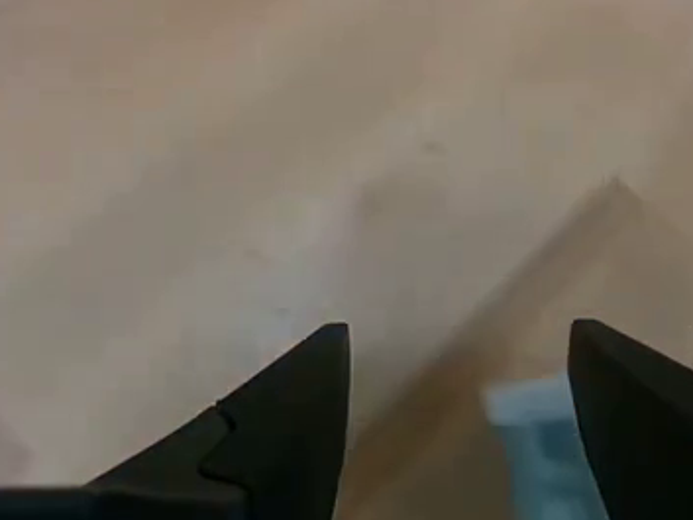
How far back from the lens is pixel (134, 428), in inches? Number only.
5.7
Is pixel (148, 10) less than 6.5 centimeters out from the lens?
no
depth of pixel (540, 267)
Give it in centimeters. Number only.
14.9
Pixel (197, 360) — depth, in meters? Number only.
0.147
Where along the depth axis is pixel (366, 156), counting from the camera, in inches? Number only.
6.0
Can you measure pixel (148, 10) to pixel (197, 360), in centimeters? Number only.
8.5
